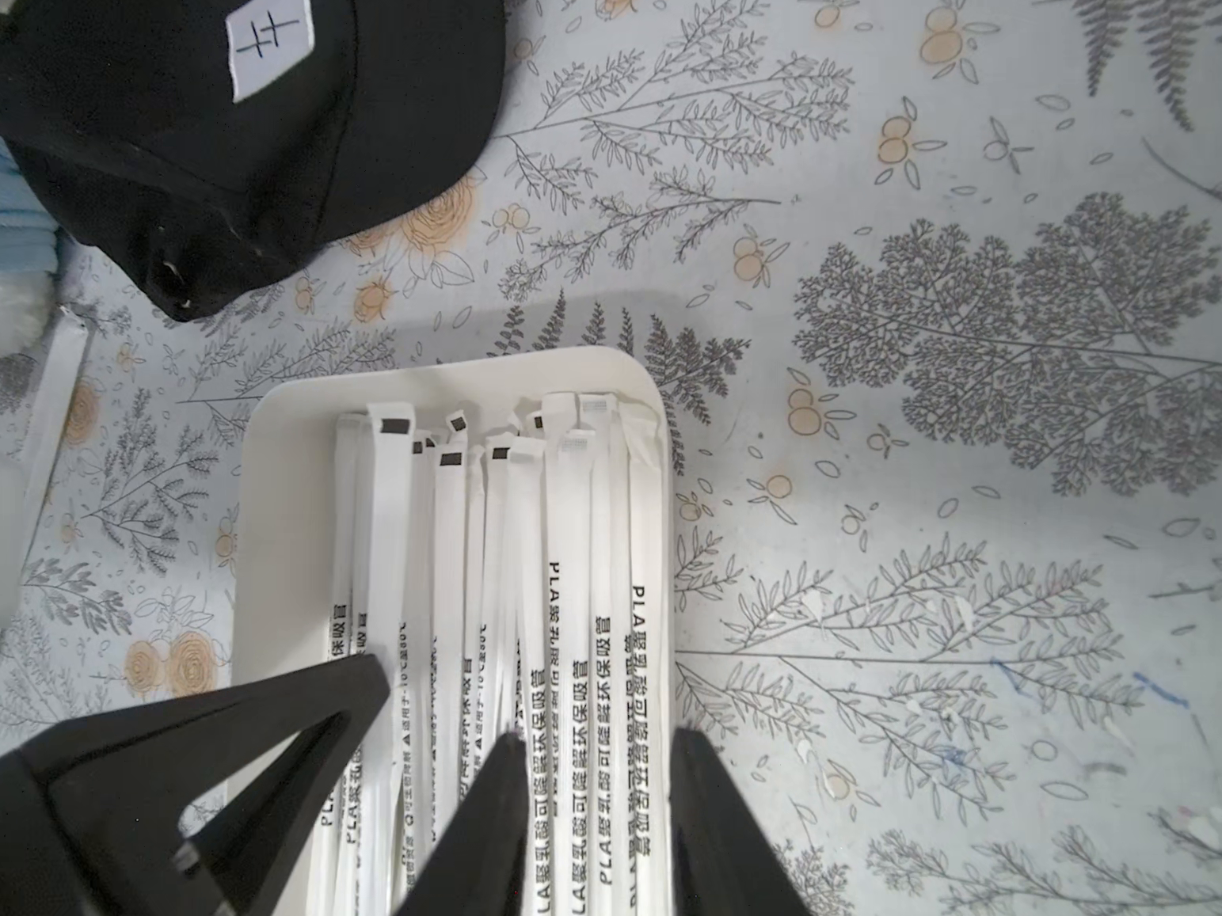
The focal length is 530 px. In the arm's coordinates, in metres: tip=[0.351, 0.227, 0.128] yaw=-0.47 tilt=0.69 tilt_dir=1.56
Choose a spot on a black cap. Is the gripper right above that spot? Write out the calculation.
Black cap: pixel (223, 125)
Where the gripper would land: (702, 646)
Gap right in the image ≈ -0.196 m
Gap up in the image ≈ 0.203 m
Image right, in the arm's axes = (cos(yaw), sin(yaw)) = (cos(-0.47), sin(-0.47)) = (0.892, -0.453)
Image up, in the arm's axes = (-sin(yaw), cos(yaw)) = (0.453, 0.892)
Move = gap right · image right + gap up · image up = -0.196 · (0.892, -0.453) + 0.203 · (0.453, 0.892) = (-0.083, 0.270) m
Goal = tip + move = (0.351, 0.227) + (-0.083, 0.270) = (0.268, 0.497) m
Length of the move = √((-0.083)² + 0.270²) = 0.282 m
Lined up (within 0.02 m)? 0.282 ≥ 0.02, so no
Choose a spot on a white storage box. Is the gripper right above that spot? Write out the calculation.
White storage box: pixel (292, 428)
Where the gripper would land: (702, 646)
Gap right in the image ≈ -0.178 m
Gap up in the image ≈ 0.081 m
Image right, in the arm's axes = (cos(yaw), sin(yaw)) = (cos(-0.47), sin(-0.47)) = (0.892, -0.453)
Image up, in the arm's axes = (-sin(yaw), cos(yaw)) = (0.453, 0.892)
Move = gap right · image right + gap up · image up = -0.178 · (0.892, -0.453) + 0.081 · (0.453, 0.892) = (-0.122, 0.153) m
Goal = tip + move = (0.351, 0.227) + (-0.122, 0.153) = (0.229, 0.380) m
Length of the move = √((-0.122)² + 0.153²) = 0.196 m
Lined up (within 0.02 m)? 0.196 ≥ 0.02, so no
